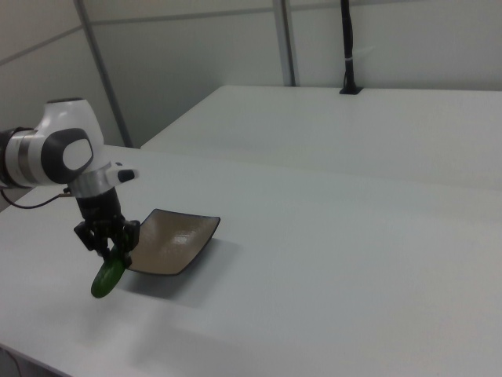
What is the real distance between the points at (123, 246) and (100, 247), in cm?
5.2
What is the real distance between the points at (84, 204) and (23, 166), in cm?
15.7
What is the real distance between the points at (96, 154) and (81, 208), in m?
0.116
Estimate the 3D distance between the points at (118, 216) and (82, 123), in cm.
19.8
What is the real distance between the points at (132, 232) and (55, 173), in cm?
21.3
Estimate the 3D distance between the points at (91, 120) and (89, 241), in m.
0.263
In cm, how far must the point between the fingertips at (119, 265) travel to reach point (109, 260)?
2.4
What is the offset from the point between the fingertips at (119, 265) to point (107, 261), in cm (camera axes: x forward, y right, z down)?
-0.6, -2.3, -1.1
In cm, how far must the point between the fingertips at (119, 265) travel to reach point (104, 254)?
4.0
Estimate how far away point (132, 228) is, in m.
0.933
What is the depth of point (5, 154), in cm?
77.7
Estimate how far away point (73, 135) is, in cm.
79.9
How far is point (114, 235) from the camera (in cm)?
94.7
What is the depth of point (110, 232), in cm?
94.1
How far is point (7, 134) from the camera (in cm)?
80.1
